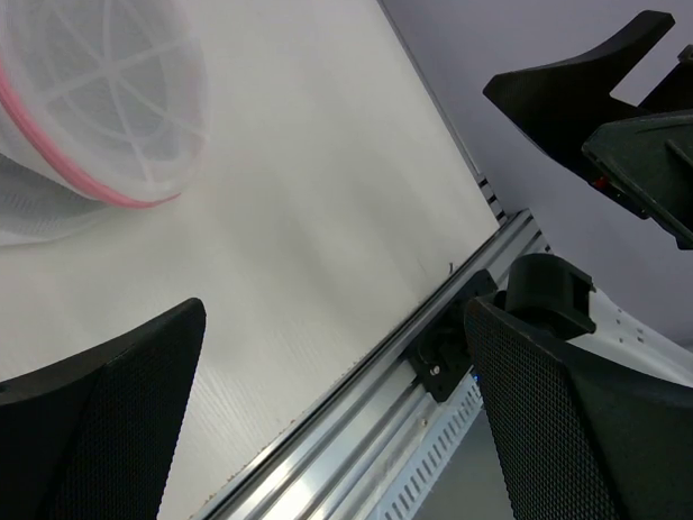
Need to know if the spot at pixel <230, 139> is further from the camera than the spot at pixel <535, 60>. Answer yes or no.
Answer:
no
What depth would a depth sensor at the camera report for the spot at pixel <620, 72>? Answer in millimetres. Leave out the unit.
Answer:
256
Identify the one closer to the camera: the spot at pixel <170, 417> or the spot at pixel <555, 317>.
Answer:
spot at pixel <170, 417>
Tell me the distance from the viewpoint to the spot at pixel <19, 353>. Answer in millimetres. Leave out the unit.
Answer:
256
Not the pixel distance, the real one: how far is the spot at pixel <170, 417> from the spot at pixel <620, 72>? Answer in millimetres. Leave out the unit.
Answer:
293
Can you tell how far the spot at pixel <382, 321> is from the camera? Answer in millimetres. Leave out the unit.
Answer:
446
